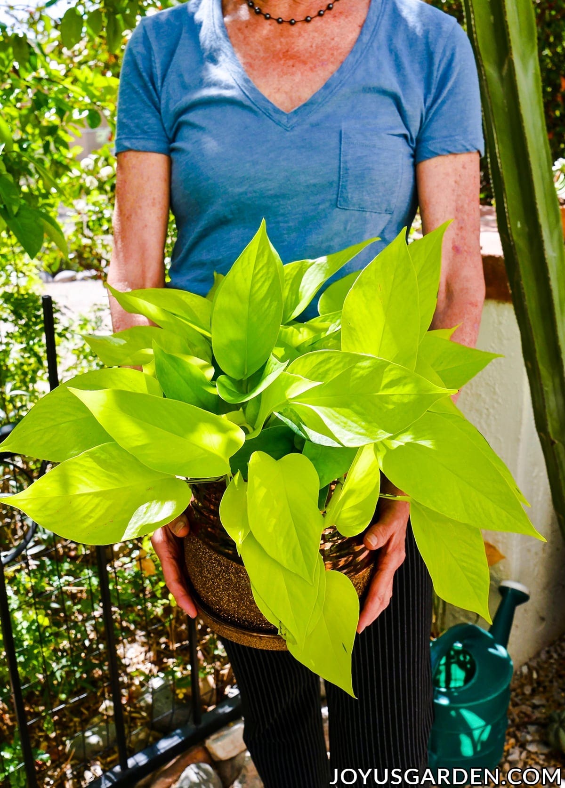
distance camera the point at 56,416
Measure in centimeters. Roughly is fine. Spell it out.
ninety-nine centimetres
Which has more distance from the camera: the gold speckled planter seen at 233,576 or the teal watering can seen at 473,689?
the teal watering can
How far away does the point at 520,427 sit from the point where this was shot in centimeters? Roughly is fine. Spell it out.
one hundred eighty-two centimetres
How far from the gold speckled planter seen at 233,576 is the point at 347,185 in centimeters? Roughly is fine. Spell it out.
fifty-one centimetres
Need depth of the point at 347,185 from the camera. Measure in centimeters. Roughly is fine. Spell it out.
one hundred twenty-six centimetres
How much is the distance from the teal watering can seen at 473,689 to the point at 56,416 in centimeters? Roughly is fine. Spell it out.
one hundred one centimetres
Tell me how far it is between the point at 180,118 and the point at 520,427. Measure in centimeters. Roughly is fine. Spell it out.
eighty-six centimetres
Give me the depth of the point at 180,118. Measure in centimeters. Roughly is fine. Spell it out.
one hundred twenty-nine centimetres
